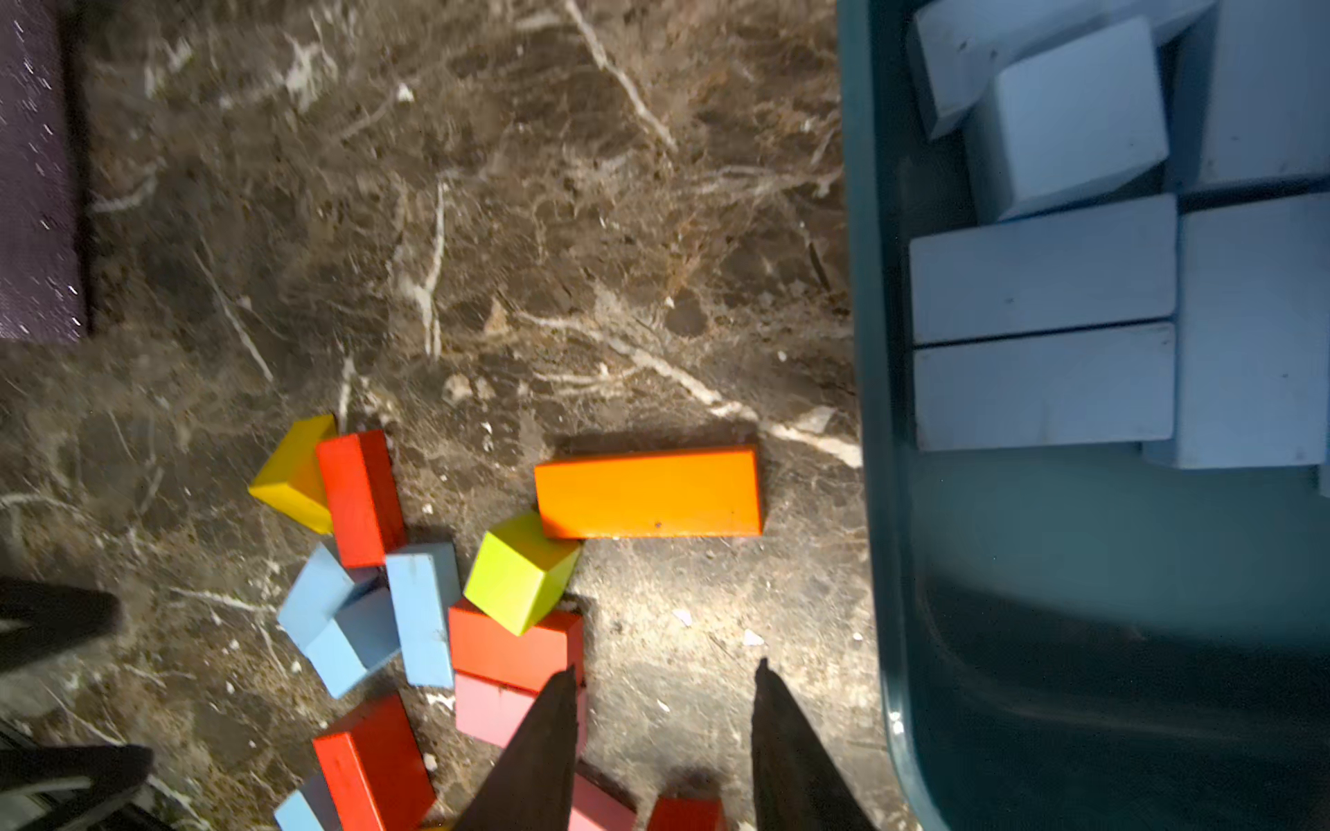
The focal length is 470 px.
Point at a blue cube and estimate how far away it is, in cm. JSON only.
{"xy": [353, 647], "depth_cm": 21.4}
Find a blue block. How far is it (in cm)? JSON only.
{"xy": [422, 566], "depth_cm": 21.3}
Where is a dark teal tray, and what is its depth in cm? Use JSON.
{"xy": [1105, 595], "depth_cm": 14.3}
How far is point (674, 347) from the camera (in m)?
0.180
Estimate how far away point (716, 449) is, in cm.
16.6
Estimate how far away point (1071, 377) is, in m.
0.128
